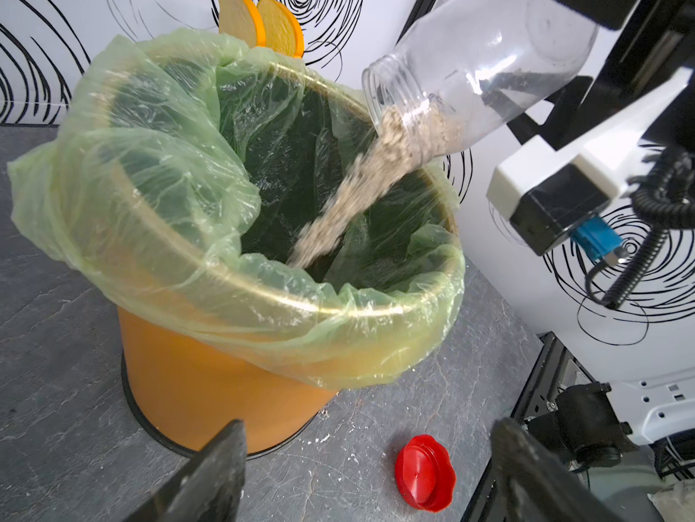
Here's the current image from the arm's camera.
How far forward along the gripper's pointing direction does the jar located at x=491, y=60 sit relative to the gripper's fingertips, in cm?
12.4 cm

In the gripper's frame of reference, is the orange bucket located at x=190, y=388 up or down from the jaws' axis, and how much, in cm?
7.2 cm down

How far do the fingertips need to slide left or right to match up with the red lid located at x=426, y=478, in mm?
72 mm to the right

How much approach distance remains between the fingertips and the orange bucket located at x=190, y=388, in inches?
3.1 in

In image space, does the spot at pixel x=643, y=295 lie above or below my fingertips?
Above

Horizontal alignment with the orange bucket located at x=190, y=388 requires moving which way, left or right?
Left

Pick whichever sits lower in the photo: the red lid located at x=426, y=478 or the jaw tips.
The red lid located at x=426, y=478

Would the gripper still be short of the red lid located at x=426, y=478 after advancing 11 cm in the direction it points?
Yes

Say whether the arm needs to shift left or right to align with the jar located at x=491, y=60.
Right

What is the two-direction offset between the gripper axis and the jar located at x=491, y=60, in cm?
6.6 cm to the right, 10.6 cm up

